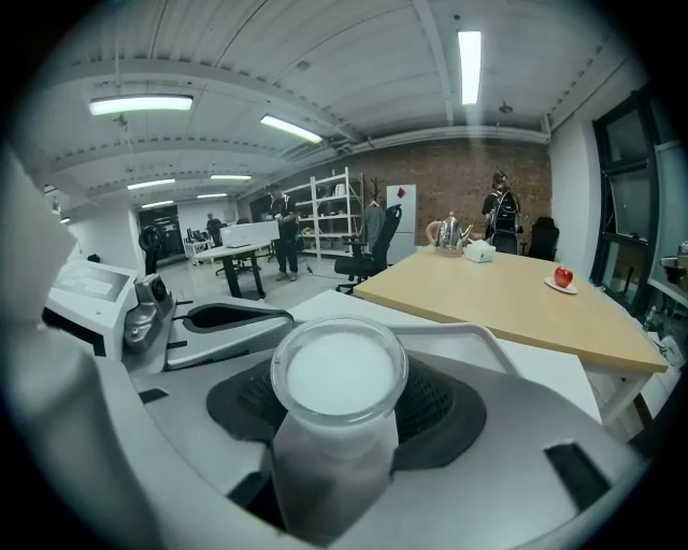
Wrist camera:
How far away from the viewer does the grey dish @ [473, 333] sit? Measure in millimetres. It's about 221 millimetres away.
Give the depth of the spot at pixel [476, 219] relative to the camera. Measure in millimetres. It's 2455 millimetres away.
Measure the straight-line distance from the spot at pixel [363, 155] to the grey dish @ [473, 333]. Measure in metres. That's roughly 4.121 metres.
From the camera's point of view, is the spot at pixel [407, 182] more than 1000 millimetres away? yes
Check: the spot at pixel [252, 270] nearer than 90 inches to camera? no
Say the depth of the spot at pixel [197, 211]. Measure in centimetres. 473.0 centimetres from the camera.
